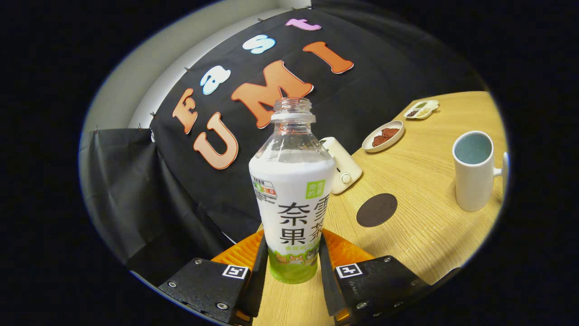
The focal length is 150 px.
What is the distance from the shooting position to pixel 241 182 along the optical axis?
2.584 ft

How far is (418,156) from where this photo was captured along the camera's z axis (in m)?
0.278

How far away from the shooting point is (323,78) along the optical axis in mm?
593

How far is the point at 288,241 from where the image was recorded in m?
0.098

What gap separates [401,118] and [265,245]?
762 millimetres

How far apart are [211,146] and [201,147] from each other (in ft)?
0.271

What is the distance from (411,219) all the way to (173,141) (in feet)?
4.142

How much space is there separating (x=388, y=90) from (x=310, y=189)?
0.857 metres

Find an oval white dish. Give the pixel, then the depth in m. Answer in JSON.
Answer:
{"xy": [382, 136], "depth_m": 0.526}

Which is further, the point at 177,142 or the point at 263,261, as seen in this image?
the point at 177,142

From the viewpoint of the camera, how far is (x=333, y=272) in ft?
0.221

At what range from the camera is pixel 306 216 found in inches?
3.52

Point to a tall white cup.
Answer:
[472, 170]

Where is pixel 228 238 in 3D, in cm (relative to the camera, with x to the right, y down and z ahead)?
(-43.2, 53.6, 81.9)

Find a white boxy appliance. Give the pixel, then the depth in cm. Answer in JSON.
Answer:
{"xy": [342, 165], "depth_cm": 38.8}

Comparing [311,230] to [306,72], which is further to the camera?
[306,72]

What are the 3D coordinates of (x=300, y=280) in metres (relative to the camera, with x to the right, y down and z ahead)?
(0.008, 0.140, 0.118)

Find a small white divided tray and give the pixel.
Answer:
(421, 109)

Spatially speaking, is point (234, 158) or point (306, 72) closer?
point (306, 72)

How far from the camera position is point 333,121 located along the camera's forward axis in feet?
2.111

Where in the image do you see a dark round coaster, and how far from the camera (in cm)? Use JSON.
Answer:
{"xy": [377, 209], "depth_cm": 25.4}

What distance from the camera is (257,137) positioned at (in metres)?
0.709

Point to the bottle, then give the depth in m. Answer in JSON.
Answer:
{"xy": [292, 195], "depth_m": 0.082}
